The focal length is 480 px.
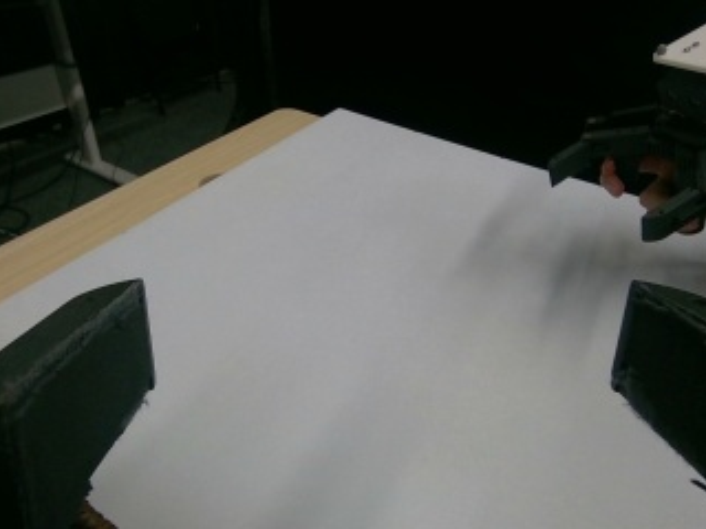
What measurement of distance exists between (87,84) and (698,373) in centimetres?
247.3

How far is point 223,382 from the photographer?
1.077 ft

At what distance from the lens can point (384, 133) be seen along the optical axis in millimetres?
661

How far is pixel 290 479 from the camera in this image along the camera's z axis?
28.2 cm

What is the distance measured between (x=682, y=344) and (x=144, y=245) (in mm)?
433

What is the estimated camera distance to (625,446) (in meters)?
0.325

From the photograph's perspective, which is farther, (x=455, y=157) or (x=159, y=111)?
(x=159, y=111)

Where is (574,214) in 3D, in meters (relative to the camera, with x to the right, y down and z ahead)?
(0.250, -0.056, 0.546)

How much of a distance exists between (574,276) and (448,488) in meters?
0.263

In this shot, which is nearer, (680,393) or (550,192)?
(680,393)

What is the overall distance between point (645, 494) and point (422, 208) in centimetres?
32.2

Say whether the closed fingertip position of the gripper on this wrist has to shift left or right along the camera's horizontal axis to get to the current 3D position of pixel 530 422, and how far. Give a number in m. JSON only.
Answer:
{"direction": "right", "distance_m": 0.115}

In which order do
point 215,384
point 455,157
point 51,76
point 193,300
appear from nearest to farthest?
point 215,384
point 193,300
point 455,157
point 51,76

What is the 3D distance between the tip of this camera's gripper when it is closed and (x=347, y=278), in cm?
31.2

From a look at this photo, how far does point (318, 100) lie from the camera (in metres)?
1.481

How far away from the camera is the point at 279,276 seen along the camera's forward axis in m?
0.419

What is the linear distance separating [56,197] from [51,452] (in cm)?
189.4

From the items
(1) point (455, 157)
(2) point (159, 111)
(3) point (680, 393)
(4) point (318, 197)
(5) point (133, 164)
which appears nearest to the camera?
(3) point (680, 393)

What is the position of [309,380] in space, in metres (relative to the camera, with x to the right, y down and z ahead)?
(-0.031, 0.082, 0.338)

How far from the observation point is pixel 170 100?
235.2 cm

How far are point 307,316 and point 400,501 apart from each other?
0.157 metres

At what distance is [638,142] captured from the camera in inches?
15.05

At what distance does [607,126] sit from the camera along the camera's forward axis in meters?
0.401

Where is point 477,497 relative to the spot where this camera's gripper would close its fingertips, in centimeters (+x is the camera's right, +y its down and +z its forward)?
(6.8, 13.1, 17.2)

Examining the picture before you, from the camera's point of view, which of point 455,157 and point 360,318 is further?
point 455,157

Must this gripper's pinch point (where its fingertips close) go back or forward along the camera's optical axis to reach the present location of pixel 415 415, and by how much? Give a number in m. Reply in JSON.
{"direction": "forward", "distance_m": 0.212}

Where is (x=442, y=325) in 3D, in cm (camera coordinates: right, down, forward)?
(7.3, 5.0, 39.4)
